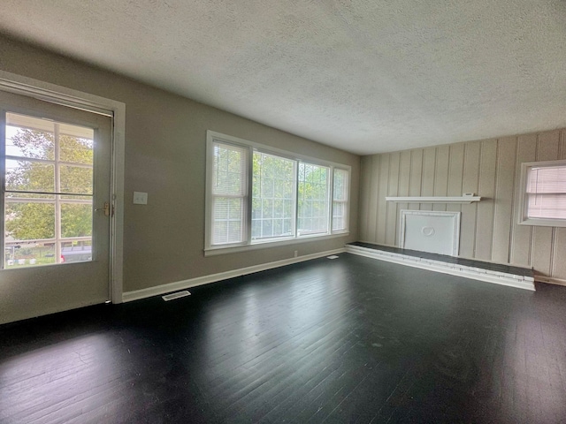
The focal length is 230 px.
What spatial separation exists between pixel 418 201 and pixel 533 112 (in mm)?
2376

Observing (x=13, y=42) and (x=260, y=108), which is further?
(x=260, y=108)

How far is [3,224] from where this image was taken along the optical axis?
79.9 inches

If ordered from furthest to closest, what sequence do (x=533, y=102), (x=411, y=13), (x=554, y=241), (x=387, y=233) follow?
(x=387, y=233) → (x=554, y=241) → (x=533, y=102) → (x=411, y=13)

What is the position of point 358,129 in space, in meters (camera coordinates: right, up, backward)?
(1.32, 1.45, -4.02)

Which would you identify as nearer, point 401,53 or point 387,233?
point 401,53

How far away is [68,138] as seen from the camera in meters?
2.31

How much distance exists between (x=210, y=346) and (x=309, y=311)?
1.10 metres

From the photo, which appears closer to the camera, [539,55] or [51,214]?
[539,55]

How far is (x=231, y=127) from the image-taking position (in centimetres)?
346

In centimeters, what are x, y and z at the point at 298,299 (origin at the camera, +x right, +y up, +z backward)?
(19, -108, -285)

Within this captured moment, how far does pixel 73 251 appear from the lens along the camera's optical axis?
93.3 inches

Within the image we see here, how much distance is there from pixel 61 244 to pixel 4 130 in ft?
3.62

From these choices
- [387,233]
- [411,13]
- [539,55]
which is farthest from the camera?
[387,233]

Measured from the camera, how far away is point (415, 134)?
4230 mm

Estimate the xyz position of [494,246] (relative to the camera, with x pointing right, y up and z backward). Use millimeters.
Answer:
(3938, -650, -4262)

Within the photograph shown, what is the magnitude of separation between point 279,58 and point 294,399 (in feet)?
8.63

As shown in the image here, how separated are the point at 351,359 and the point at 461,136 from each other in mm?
4481

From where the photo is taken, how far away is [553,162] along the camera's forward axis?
375 centimetres

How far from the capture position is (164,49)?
6.60 ft

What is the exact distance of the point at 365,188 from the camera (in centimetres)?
610

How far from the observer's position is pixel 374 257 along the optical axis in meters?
5.22

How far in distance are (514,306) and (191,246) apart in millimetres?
4125
